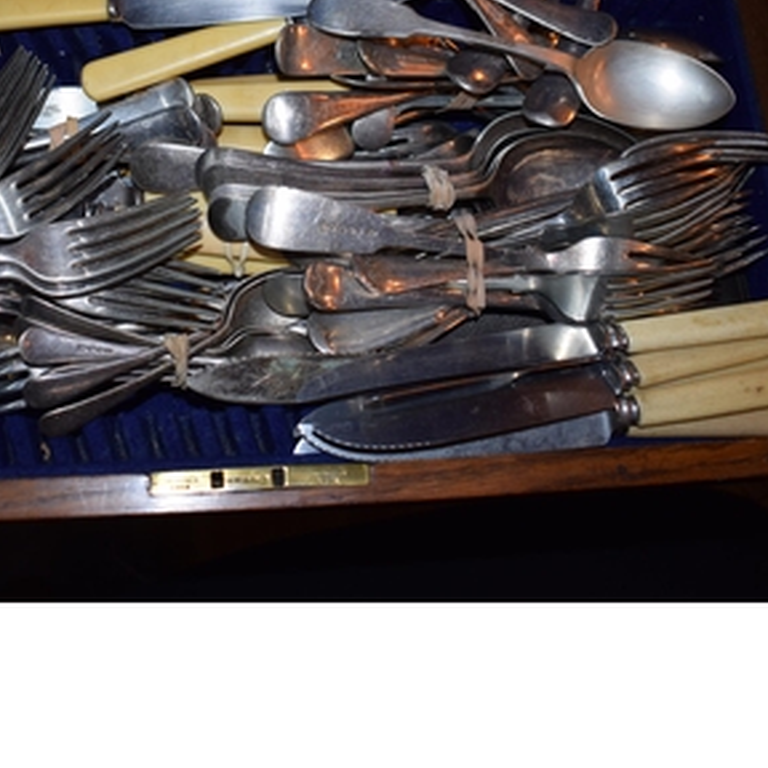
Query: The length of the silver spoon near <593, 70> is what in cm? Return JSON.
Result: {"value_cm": 17.7}
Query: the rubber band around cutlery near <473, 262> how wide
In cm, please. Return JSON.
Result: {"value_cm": 0.6}
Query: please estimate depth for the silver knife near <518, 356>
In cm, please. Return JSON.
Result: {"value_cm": 61.8}
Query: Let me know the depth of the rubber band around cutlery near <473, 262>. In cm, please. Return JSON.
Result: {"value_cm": 62.3}
